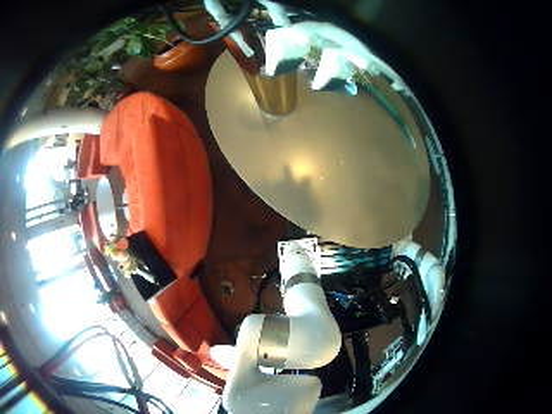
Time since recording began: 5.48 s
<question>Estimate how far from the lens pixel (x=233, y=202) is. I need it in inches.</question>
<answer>Estimated at 42.8 inches.</answer>
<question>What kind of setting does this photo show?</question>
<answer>An indoor lounge or living area</answer>
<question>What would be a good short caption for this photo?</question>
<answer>Fisheye view of a robot arm in a lounge</answer>
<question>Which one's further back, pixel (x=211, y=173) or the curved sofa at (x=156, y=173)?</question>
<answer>That's pixel (x=211, y=173).</answer>
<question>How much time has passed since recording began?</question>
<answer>5.48 s</answer>
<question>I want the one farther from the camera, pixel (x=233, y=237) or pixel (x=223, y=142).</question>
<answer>Pixel (x=233, y=237) is more distant.</answer>
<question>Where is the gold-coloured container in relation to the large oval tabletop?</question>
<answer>The gold-coloured container is on the tabletop, near its upper edge.</answer>
